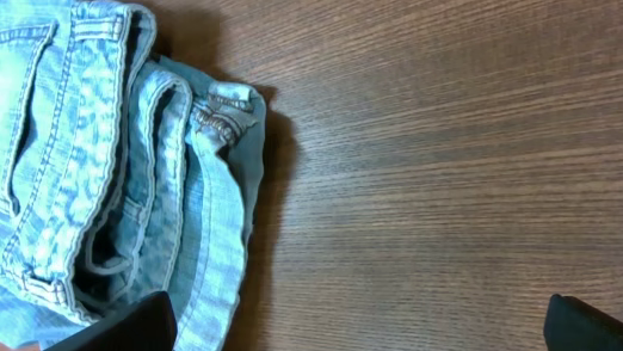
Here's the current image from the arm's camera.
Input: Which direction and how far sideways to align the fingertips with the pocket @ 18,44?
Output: left: 24.3 cm
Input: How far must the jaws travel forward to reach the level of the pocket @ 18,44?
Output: 20.3 cm
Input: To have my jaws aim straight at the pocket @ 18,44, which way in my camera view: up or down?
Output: up
